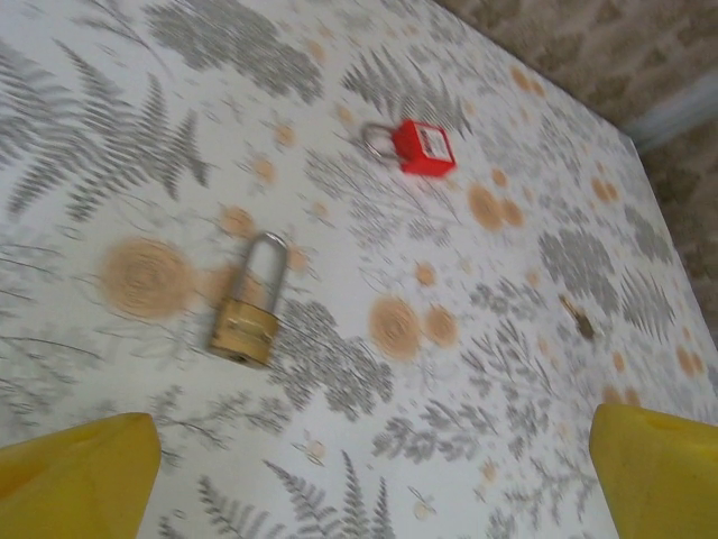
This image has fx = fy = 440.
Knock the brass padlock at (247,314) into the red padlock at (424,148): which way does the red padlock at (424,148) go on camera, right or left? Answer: Right.
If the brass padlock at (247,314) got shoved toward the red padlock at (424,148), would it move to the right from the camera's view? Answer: Yes.
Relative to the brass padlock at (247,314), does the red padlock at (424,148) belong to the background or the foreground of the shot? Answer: The background.
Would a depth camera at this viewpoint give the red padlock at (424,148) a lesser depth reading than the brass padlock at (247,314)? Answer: No.
